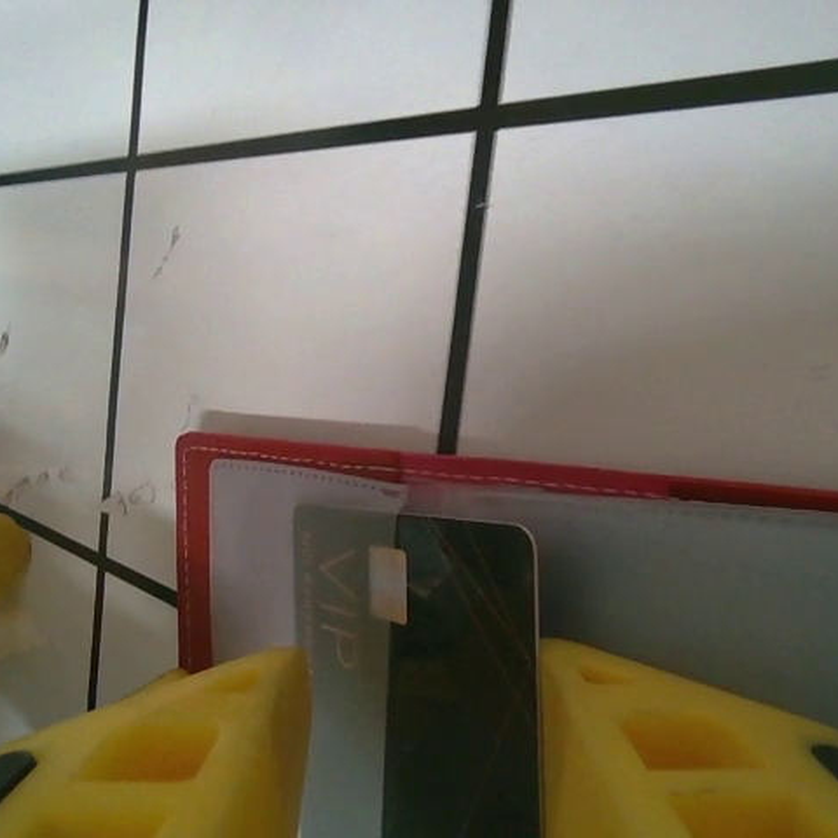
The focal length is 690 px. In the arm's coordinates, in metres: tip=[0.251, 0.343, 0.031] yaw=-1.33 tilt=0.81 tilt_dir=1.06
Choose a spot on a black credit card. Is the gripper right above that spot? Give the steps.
Black credit card: pixel (461, 648)
Spot straight below the gripper: (455, 663)
Error right in the picture ≈ 0.001 m
Error up in the picture ≈ 0.003 m
Picture right, in the arm's axes = (cos(yaw), sin(yaw)) = (cos(-1.33), sin(-1.33)) = (0.238, -0.971)
Picture up, in the arm's axes = (-sin(yaw), cos(yaw)) = (0.971, 0.238)
Move = error right × picture right + error up × picture up = 0.001 × (0.238, -0.971) + 0.003 × (0.971, 0.238) = (0.003, 0.000) m
New position = tip + move = (0.251, 0.343) + (0.003, 0.000) = (0.254, 0.343) m
Distance to move = √(0.003² + 0.000²) = 0.003 m
Lined up (within 0.02 m)? 0.003 < 0.02, so yes
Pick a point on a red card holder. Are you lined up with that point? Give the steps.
Red card holder: pixel (749, 559)
Spot straight below the gripper: (455, 663)
Error right in the picture ≈ 0.038 m
Error up in the picture ≈ 0.017 m
Picture right, in the arm's axes = (cos(yaw), sin(yaw)) = (cos(-1.33), sin(-1.33)) = (0.238, -0.971)
Picture up, in the arm's axes = (-sin(yaw), cos(yaw)) = (0.971, 0.238)
Move = error right × picture right + error up × picture up = 0.038 × (0.238, -0.971) + 0.017 × (0.971, 0.238) = (0.026, -0.033) m
New position = tip + move = (0.251, 0.343) + (0.026, -0.033) = (0.277, 0.310) m
Distance to move = √(0.026² + (-0.033)²) = 0.042 m
Lined up (within 0.02 m)? 0.042 ≥ 0.02, so no
